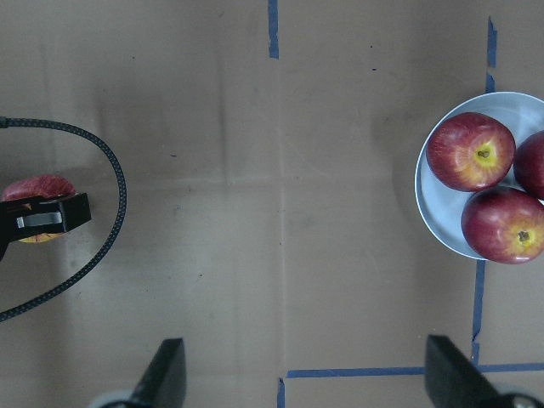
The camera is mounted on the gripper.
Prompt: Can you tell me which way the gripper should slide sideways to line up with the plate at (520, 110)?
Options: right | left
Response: right

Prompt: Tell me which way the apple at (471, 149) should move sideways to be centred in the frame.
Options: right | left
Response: left

